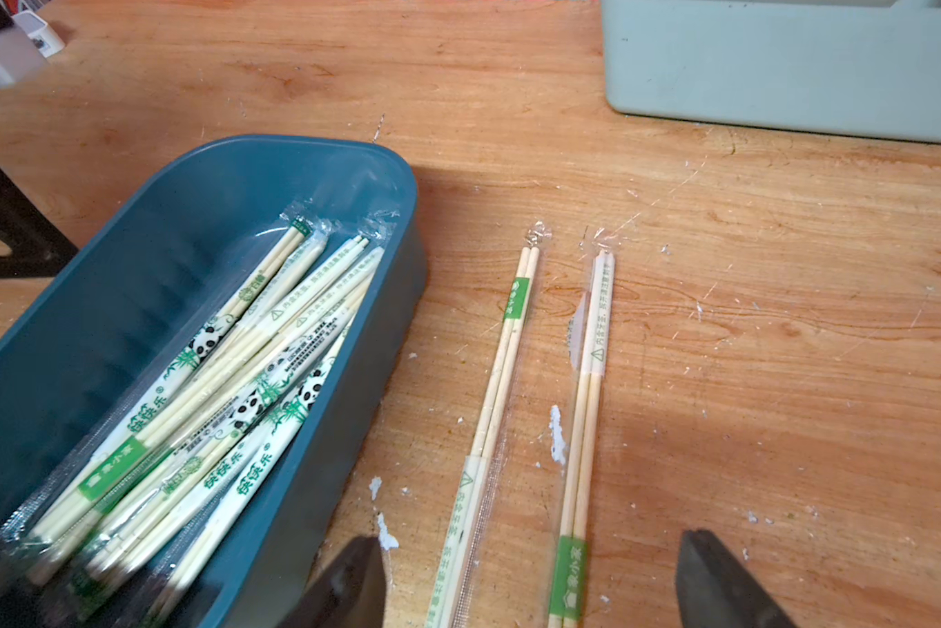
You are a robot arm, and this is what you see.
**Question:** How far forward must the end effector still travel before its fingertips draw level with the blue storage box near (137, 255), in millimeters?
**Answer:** 178 millimeters.

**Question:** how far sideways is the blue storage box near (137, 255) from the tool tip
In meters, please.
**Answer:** 0.223 meters left.

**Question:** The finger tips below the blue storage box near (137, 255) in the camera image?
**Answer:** Yes.

